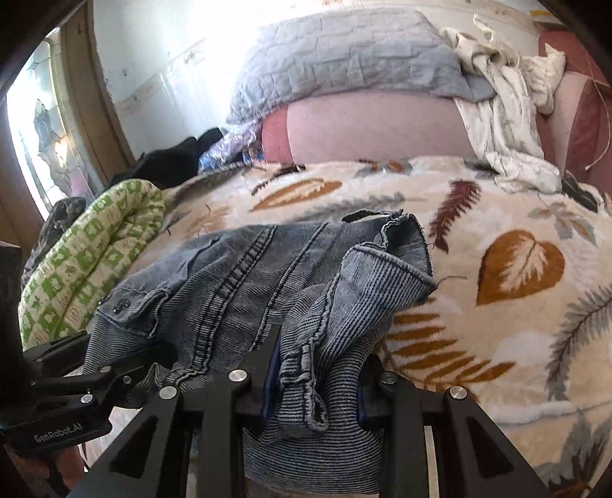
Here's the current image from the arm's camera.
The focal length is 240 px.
The z-distance from the camera to the spot at pixel column 322, row 395 is 0.081 m.
The straight-line distance between the spot at pixel column 132, row 231 and the spot at pixel column 257, row 318 is 0.457 m.
The depth of the spot at pixel column 454, row 199 is 0.305 m.
Comparing the spot at pixel column 132, row 231 and the spot at pixel column 281, row 175, the more distant object is the spot at pixel column 281, row 175.
As far as I can tell, the spot at pixel column 214, row 90 is 0.670 m from the camera.
When the spot at pixel column 257, row 318 and the spot at pixel column 399, row 105 are compared by distance to the camera, the closer is the spot at pixel column 257, row 318.
